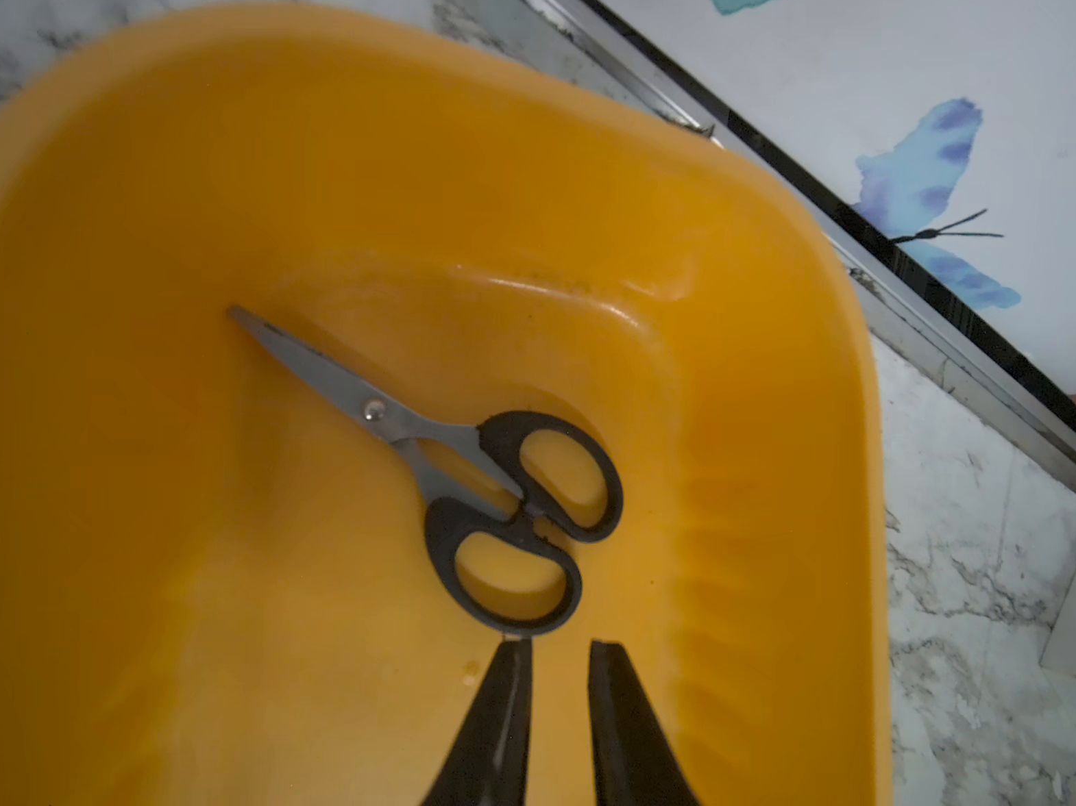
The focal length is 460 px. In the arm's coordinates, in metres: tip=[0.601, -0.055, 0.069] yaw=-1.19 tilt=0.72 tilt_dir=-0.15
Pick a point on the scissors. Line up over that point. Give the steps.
Scissors: at (463, 513)
Where the gripper would land: (495, 605)
Gap right in the picture: about -0.011 m
Gap up in the picture: about 0.026 m
Picture right, in the arm's axes = (cos(yaw), sin(yaw)) = (cos(-1.19), sin(-1.19)) = (0.372, -0.928)
Picture up, in the arm's axes = (-sin(yaw), cos(yaw)) = (0.928, 0.372)
Move = gap right * picture right + gap up * picture up = -0.011 * (0.372, -0.928) + 0.026 * (0.928, 0.372) = (0.020, 0.020) m
New position = tip + move = (0.601, -0.055) + (0.020, 0.020) = (0.621, -0.035) m
Distance to move = sqrt(0.020^2 + 0.020^2) = 0.028 m
Already lined up (within 0.02 m)? 0.028 >= 0.02, so no
